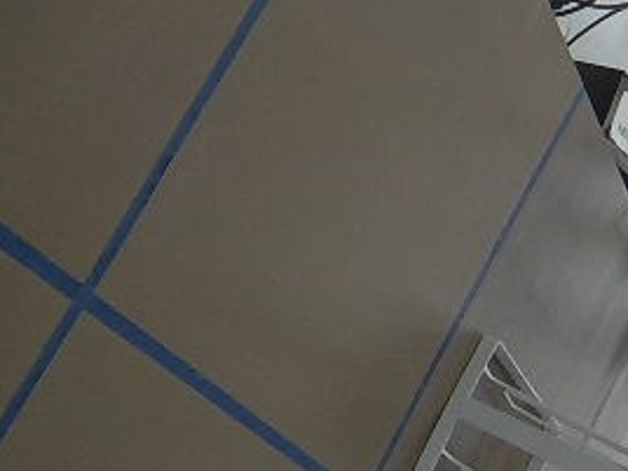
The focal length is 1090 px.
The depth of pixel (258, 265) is 26.4 inches.
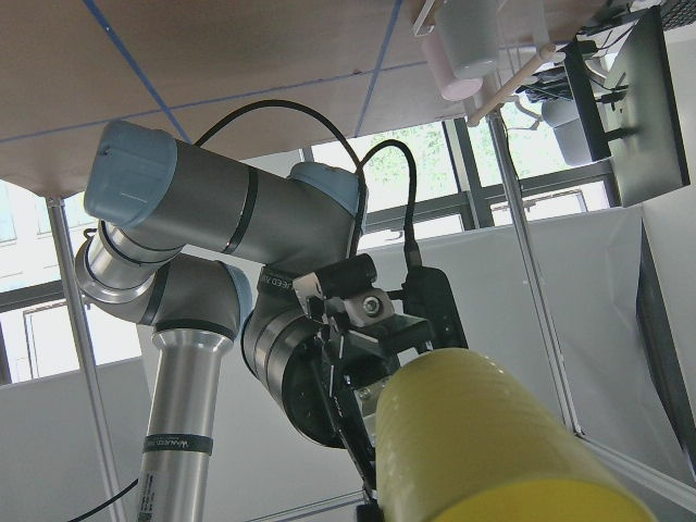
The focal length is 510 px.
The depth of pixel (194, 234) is 15.5 inches.
